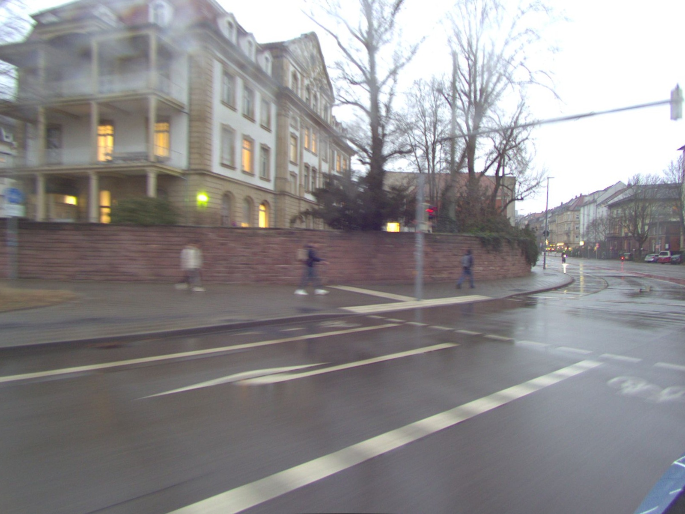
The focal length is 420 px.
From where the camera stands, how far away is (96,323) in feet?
27.7

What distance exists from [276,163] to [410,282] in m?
23.5

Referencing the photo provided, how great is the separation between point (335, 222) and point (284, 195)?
21161 mm

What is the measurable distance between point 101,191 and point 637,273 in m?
42.0

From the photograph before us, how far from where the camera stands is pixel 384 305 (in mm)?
12681

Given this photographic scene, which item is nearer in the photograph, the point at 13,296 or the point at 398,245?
the point at 13,296

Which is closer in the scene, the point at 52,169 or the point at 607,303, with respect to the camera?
the point at 607,303

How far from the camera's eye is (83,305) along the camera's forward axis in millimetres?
10489

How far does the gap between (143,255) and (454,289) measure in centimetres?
1242

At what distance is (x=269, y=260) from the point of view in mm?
17294

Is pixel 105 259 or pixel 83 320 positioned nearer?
pixel 83 320

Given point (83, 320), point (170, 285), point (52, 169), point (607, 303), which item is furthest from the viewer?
point (52, 169)

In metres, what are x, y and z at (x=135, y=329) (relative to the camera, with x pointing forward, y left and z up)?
(8.03, 3.89, -1.31)

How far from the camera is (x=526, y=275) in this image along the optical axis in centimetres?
2737

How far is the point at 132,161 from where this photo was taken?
2628 cm

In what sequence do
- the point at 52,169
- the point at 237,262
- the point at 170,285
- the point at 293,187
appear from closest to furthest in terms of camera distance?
the point at 170,285
the point at 237,262
the point at 52,169
the point at 293,187

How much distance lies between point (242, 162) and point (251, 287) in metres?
20.2

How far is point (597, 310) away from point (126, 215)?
53.7 feet

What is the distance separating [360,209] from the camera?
17623 mm

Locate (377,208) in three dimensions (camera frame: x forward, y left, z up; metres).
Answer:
(18.18, -1.50, 1.98)

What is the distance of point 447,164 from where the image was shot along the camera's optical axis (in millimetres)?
20990

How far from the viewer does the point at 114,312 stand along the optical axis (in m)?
9.54

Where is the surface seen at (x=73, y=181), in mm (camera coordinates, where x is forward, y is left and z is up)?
(31462, 19821, 5340)
